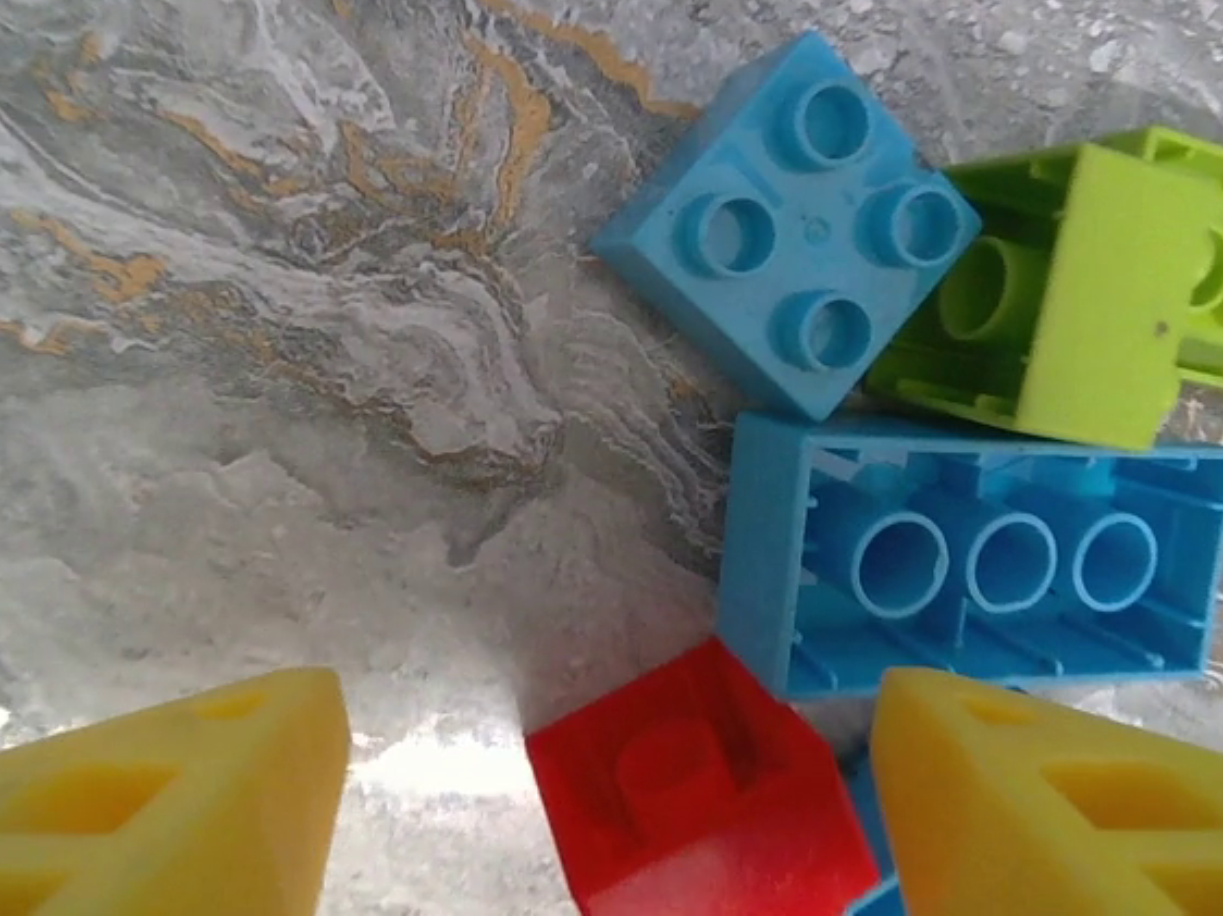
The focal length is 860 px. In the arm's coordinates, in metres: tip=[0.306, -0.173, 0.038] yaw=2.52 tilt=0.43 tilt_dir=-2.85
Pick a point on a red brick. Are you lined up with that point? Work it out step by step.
Red brick: pixel (686, 795)
Going straight down, the gripper lands at: (560, 635)
Gap right in the image: about 0.008 m
Gap up in the image: about -0.009 m
Image right, in the arm's axes = (cos(yaw), sin(yaw)) = (cos(2.52), sin(2.52)) = (-0.813, 0.582)
Image up, in the arm's axes = (-sin(yaw), cos(yaw)) = (-0.582, -0.813)
Move = gap right * image right + gap up * image up = 0.008 * (-0.813, 0.582) + (-0.009) * (-0.582, -0.813) = (-0.001, 0.012) m
Goal = tip + move = (0.306, -0.173) + (-0.001, 0.012) = (0.305, -0.161) m
Distance to move = sqrt((-0.001)^2 + 0.012^2) = 0.012 m
Lined up (within 0.02 m)? 0.012 < 0.02, so yes
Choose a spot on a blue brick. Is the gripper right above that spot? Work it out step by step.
Blue brick: pixel (978, 560)
Going straight down, the gripper lands at: (560, 635)
Gap right in the image: about 0.050 m
Gap up in the image: about 0.013 m
Image right, in the arm's axes = (cos(yaw), sin(yaw)) = (cos(2.52), sin(2.52)) = (-0.813, 0.582)
Image up, in the arm's axes = (-sin(yaw), cos(yaw)) = (-0.582, -0.813)
Move = gap right * image right + gap up * image up = 0.050 * (-0.813, 0.582) + 0.013 * (-0.582, -0.813) = (-0.048, 0.019) m
Goal = tip + move = (0.306, -0.173) + (-0.048, 0.019) = (0.258, -0.154) m
Distance to move = sqrt((-0.048)^2 + 0.019^2) = 0.052 m
Lined up (within 0.02 m)? 0.052 >= 0.02, so no
